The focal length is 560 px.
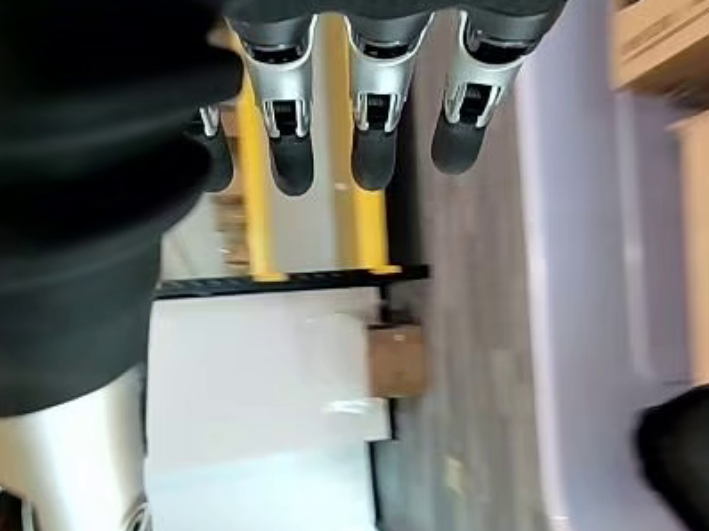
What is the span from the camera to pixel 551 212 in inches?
16.54

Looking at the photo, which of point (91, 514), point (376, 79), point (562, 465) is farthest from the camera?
point (562, 465)

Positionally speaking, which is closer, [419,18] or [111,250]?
[111,250]

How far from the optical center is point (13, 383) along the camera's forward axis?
63 millimetres

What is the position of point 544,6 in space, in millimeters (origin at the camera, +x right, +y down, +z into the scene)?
(30, -41, 91)

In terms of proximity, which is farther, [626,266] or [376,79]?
[626,266]

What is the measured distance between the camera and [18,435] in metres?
0.067

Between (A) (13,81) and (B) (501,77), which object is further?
(B) (501,77)

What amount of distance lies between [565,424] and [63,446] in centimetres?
40.7

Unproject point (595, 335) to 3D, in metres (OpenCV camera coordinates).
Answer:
(0.180, 0.053, 0.420)

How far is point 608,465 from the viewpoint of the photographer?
1.360 feet

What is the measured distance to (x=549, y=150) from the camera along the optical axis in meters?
0.421

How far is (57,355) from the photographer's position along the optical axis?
63 mm

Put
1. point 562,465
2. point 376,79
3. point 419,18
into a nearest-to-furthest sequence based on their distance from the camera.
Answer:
point 419,18
point 376,79
point 562,465

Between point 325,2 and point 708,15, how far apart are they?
1.110ft

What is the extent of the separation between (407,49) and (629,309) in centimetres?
35.7

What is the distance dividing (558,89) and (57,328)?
426 millimetres

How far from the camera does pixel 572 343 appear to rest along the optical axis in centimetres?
41.8

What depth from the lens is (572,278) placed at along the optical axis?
0.420 metres

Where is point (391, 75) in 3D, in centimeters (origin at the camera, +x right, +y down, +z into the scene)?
(0.9, -4.8, 14.4)

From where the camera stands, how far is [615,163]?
424 millimetres

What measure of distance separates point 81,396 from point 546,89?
0.419 m

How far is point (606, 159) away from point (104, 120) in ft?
1.416
